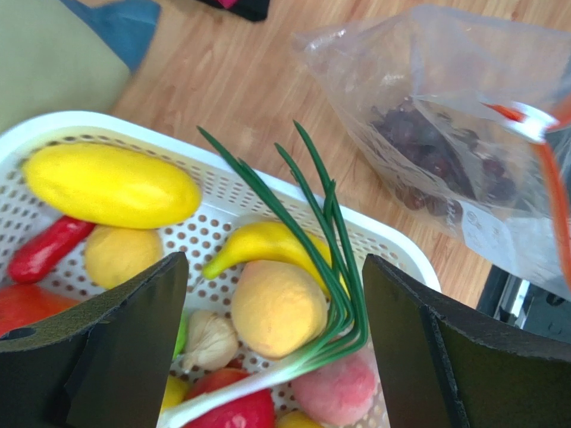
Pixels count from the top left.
Depth estimate for point (129,21), please. Give it in metres. Digits only.

0.335

am i right that point (79,117) is further from camera than point (53,268)
Reply YES or NO.

NO

distance from camera to point (234,319) (metres)? Digits only.

0.300

Distance from camera: which is greater, point (298,19) or point (468,338)?

point (298,19)

